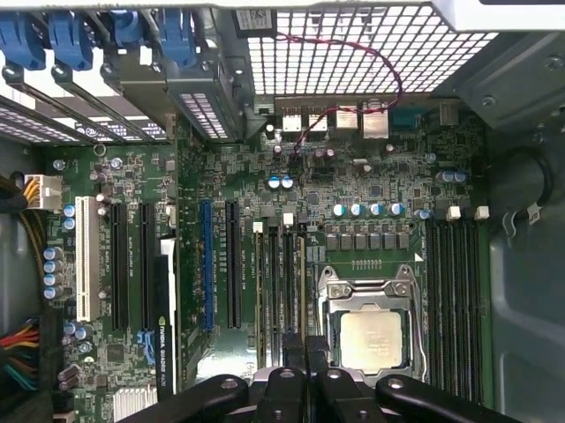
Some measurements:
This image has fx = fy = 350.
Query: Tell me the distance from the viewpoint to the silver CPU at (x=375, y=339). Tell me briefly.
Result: 24.5 cm or so.
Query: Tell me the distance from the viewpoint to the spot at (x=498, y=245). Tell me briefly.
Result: 25.1 cm or so.
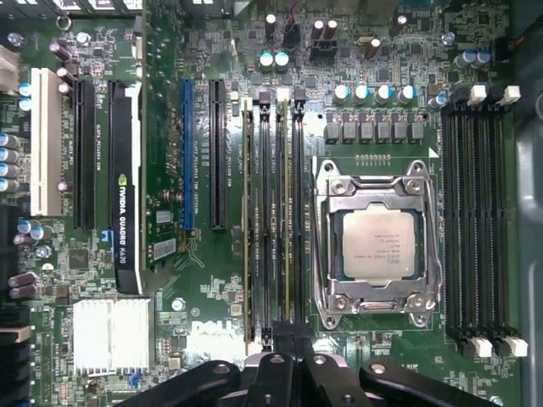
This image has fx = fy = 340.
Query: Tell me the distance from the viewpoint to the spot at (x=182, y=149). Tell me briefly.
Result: 19.4 cm or so.
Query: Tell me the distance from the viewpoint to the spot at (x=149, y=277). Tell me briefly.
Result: 14.9 cm or so.
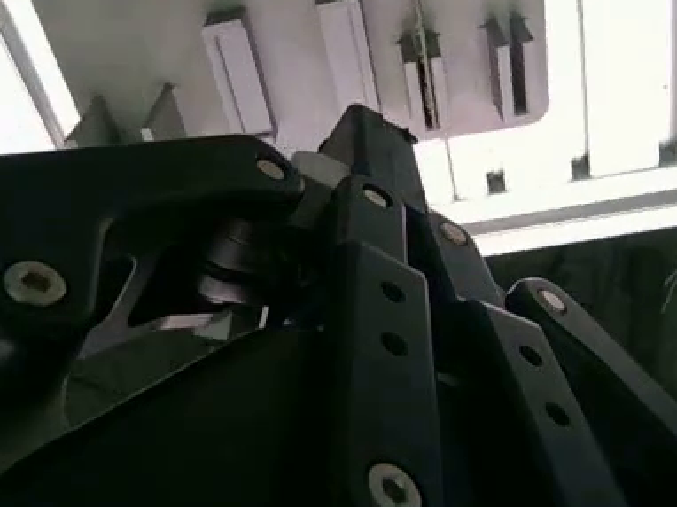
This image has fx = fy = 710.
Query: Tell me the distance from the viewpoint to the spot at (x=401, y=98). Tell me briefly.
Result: 30.2 cm or so.
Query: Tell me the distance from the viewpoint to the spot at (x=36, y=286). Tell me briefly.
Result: 7.4 cm or so.
